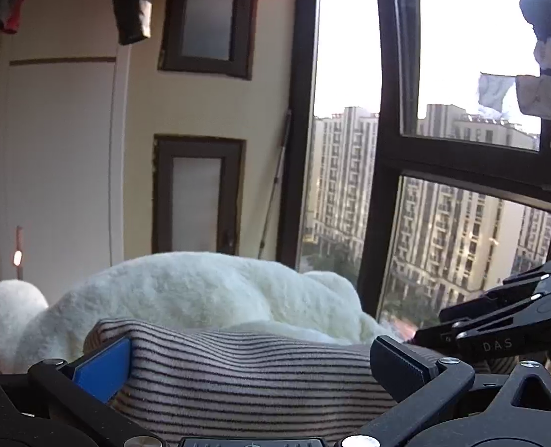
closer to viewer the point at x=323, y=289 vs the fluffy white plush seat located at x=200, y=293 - The fluffy white plush seat located at x=200, y=293.
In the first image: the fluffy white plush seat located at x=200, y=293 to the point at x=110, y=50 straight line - 1.463 metres.
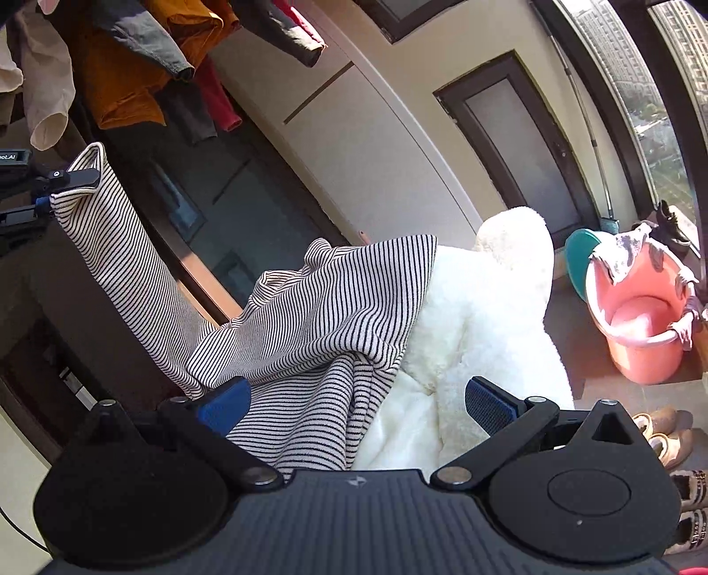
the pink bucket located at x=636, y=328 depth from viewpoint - 0.903 metres.
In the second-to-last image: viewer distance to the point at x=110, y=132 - 1.479 metres.
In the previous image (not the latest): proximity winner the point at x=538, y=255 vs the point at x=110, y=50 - The point at x=538, y=255.
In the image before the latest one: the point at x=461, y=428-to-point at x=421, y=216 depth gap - 1.115 metres.
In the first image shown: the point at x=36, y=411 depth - 0.075 metres.
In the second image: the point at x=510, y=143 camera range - 1.282 metres.
